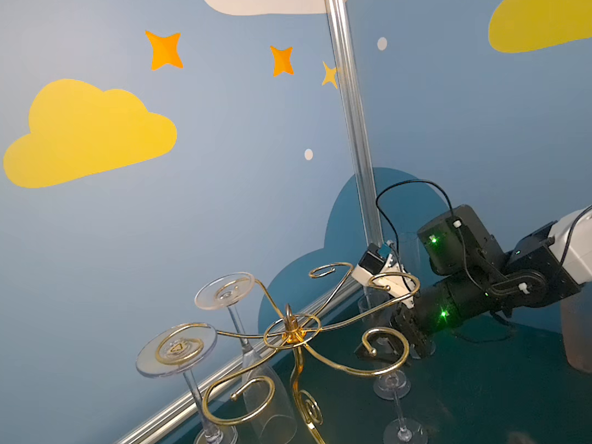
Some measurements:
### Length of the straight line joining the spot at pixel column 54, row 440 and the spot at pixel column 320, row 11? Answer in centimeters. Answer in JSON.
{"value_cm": 87.9}

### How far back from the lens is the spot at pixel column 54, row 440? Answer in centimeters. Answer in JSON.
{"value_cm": 57.1}

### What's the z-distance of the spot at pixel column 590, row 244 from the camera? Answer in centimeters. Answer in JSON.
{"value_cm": 34.5}

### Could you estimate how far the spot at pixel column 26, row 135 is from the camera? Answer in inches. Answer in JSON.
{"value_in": 20.3}

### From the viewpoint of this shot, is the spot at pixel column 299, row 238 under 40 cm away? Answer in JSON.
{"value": false}

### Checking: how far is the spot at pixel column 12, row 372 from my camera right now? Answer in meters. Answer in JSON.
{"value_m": 0.530}

